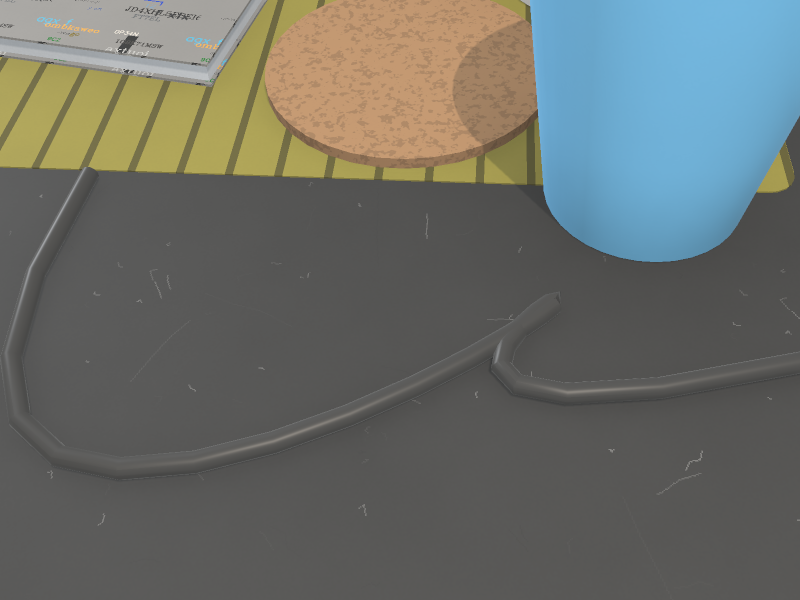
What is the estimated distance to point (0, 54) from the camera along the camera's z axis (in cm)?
34.5

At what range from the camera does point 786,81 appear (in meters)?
0.21

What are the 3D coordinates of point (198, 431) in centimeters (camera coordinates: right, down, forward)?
(-5.1, 3.3, 23.7)

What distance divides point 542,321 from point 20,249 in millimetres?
156

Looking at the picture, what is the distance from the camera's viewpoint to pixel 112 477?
22.5 centimetres

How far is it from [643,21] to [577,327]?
0.09m

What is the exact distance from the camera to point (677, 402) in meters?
0.24

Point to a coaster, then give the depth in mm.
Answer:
(405, 80), 322 mm

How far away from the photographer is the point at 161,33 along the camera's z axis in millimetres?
336

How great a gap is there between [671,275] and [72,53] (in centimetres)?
22.4

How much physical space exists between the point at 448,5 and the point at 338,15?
1.64 inches

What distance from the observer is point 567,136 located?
0.811 ft

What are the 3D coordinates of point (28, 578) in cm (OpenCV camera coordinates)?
(-8.4, 6.3, 21.2)

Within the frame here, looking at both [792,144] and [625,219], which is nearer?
[625,219]

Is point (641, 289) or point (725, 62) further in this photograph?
point (641, 289)

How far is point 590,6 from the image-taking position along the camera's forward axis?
0.682 feet

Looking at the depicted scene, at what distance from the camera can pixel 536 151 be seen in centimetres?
30.2

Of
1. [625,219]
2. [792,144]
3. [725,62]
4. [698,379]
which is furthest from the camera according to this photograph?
[792,144]
